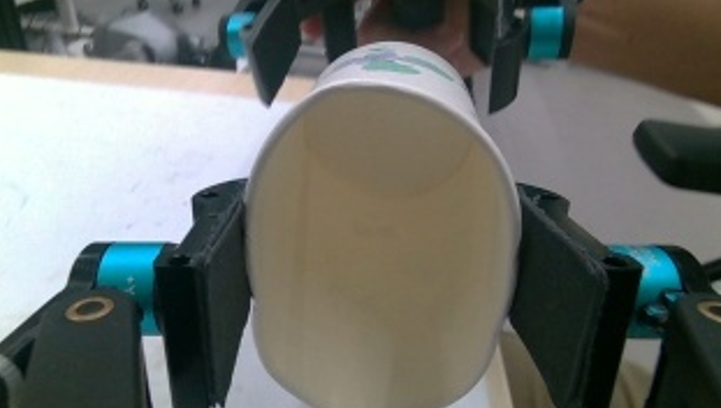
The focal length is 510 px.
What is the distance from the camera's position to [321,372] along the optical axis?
10.5 centimetres

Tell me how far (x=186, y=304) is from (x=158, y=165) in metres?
0.349

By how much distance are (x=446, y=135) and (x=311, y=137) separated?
0.079ft

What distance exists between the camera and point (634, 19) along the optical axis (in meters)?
0.300

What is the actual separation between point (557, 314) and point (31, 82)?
57.3 centimetres

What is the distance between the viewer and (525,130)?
1.769 metres

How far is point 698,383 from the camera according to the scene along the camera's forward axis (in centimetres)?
6.4

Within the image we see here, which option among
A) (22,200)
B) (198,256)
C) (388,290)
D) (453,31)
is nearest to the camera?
(198,256)

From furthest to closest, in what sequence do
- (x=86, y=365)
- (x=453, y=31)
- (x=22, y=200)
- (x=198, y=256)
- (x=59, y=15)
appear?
(x=59, y=15) → (x=22, y=200) → (x=453, y=31) → (x=198, y=256) → (x=86, y=365)

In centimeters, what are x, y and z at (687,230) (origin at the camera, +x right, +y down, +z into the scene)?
(84.6, 7.0, 135.2)

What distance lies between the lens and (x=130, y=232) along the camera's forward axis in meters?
0.322

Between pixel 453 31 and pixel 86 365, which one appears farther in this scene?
pixel 453 31

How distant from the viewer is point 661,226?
1352mm

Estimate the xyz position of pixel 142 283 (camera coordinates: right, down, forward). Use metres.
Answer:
(-0.037, 0.014, 0.083)

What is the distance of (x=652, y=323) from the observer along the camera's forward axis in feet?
0.269

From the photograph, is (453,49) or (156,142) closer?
(453,49)

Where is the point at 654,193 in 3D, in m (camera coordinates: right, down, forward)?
(0.846, -0.029, 1.498)

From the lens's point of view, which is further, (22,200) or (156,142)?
(156,142)

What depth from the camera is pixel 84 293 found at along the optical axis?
0.072 meters

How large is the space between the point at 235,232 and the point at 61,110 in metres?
0.453

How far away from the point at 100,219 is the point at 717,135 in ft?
1.513

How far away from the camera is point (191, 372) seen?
81 millimetres

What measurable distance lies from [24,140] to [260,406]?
32.7 centimetres
